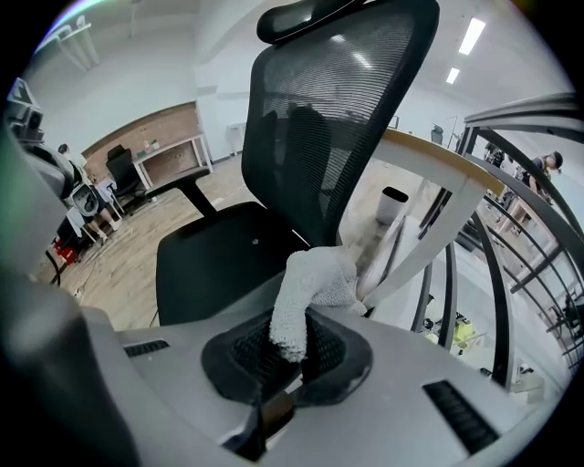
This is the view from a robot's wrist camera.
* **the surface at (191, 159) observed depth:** 2201 mm.
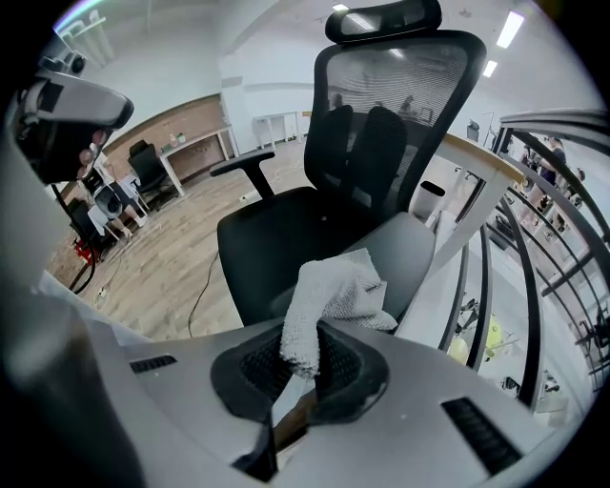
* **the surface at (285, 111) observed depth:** 2552 mm.
